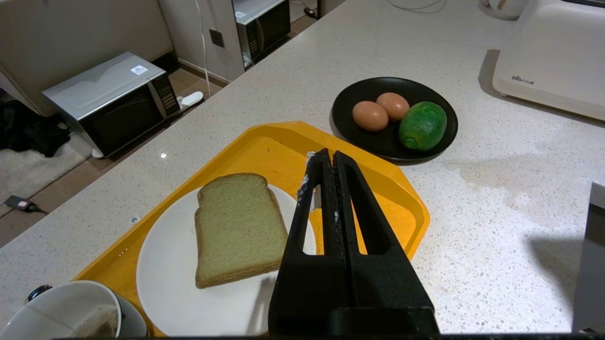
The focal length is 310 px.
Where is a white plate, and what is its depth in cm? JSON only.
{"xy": [223, 310], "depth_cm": 31.4}
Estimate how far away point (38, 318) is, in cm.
24.2
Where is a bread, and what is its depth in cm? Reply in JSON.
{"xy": [240, 228], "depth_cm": 35.6}
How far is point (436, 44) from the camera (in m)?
0.664
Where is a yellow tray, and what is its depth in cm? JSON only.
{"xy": [267, 151], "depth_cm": 46.5}
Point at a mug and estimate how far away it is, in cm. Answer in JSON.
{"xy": [78, 310], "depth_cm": 26.3}
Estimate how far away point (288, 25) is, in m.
2.243
